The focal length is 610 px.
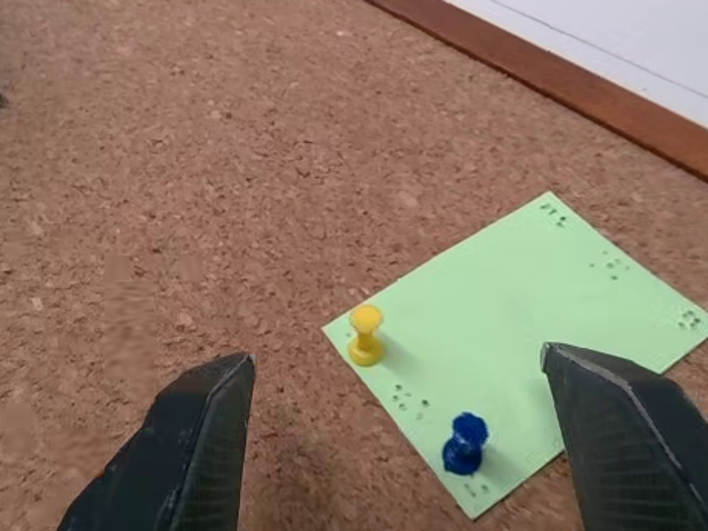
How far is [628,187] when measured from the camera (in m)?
0.163

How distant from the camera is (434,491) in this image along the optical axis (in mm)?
110

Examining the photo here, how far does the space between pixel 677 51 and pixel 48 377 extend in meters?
0.244

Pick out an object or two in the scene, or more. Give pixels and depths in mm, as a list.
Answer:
- green note [525, 339]: 131 mm

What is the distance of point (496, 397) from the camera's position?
122 mm

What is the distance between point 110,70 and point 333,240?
10.8 centimetres

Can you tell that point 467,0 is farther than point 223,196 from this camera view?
Yes

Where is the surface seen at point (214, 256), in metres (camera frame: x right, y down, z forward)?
(-0.034, -0.002, 0.149)

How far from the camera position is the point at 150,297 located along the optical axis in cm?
14.0

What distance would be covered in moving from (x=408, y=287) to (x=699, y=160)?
0.300 feet

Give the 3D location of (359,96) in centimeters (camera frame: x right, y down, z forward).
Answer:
(0.2, -5.2, 19.1)

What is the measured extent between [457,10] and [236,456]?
0.186m

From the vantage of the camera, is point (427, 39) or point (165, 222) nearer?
point (165, 222)

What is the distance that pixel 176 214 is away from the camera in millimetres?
158

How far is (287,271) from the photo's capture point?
0.477 ft

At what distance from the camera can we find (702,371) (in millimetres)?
126

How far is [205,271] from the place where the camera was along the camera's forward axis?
145 mm

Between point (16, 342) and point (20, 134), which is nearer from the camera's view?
point (16, 342)
